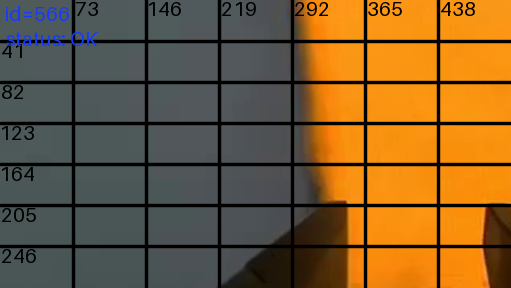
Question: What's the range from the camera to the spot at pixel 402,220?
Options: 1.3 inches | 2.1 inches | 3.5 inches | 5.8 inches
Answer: 5.8 inches

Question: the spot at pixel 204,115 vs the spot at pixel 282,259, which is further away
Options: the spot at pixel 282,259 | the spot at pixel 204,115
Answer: the spot at pixel 204,115

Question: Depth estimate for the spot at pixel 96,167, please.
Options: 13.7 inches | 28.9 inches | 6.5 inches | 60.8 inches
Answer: 6.5 inches

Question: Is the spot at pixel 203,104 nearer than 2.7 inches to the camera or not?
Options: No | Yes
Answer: No

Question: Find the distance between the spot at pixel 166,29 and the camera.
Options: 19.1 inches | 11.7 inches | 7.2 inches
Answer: 7.2 inches

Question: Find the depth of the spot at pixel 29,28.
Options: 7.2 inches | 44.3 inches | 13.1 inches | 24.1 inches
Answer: 7.2 inches

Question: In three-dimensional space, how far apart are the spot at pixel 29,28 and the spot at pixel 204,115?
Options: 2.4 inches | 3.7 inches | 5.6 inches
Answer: 2.4 inches

